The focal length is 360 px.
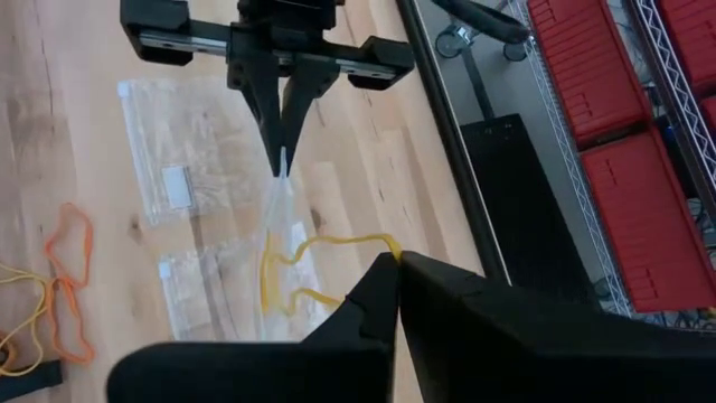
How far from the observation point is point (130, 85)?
387 millimetres

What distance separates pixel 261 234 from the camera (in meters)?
0.401

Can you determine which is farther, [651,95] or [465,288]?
[651,95]

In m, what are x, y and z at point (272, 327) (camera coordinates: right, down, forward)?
(-0.092, 0.130, 0.381)

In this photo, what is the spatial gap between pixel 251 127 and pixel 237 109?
0.086 ft

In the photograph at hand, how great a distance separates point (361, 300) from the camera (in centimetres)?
7.4

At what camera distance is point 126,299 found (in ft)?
1.107

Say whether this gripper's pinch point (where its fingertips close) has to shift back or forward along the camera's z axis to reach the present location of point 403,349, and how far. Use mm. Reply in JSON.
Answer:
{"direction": "back", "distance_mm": 23}

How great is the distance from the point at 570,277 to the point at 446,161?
46.6cm

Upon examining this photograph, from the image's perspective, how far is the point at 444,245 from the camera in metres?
0.494

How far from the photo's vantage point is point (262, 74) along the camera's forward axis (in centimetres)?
22.4

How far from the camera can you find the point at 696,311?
3.537 ft

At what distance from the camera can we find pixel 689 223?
3.325ft

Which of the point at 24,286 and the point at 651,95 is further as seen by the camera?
the point at 651,95

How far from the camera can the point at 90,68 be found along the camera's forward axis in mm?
375

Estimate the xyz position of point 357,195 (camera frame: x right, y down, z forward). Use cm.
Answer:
(-0.3, -1.1, 46.1)

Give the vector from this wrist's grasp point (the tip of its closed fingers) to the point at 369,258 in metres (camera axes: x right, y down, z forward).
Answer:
(0.001, 0.047, 0.337)

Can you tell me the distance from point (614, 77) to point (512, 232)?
29.32 inches

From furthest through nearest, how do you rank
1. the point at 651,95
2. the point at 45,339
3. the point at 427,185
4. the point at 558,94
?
the point at 558,94, the point at 651,95, the point at 427,185, the point at 45,339

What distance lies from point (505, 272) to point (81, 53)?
57.4 centimetres

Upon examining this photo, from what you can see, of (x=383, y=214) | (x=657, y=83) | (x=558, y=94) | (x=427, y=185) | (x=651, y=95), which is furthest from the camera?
(x=558, y=94)

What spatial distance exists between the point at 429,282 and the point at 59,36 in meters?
0.477

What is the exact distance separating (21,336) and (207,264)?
15.3cm

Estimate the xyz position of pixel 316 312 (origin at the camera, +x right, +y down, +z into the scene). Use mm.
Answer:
(-49, 120, 403)

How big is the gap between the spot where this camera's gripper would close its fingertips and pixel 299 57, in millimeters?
174

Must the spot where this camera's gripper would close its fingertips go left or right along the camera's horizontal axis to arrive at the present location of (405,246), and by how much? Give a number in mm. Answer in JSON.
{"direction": "right", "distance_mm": 48}

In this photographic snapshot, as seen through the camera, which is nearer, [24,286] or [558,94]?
[24,286]
